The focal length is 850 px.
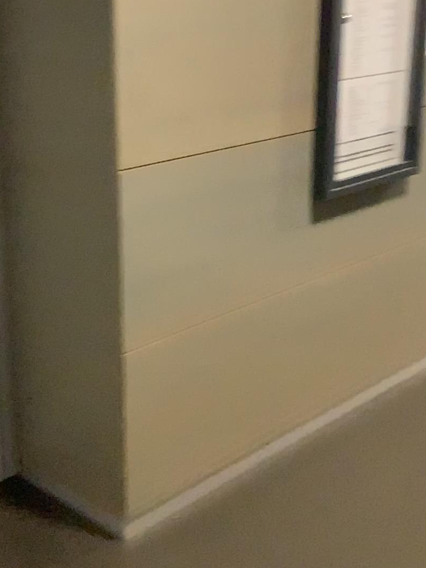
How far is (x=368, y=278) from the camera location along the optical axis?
3061 millimetres

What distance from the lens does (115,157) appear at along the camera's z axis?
7.12ft

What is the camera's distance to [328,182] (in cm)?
269

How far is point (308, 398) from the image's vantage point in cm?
308

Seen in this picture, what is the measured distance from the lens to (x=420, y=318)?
3410 millimetres

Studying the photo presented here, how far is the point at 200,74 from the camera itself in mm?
2248

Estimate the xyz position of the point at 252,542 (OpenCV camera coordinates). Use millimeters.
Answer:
(108, 726, 2529)

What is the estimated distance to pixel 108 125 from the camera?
2.15m

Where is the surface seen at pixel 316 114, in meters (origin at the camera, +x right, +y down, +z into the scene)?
(0.32, -0.52, 2.59)

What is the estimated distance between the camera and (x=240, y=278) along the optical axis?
8.46 ft

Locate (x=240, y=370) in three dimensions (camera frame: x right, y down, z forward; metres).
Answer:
(0.08, 0.27, 2.73)

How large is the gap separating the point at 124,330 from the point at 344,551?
2.90ft

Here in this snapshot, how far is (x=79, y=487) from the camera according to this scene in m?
2.57
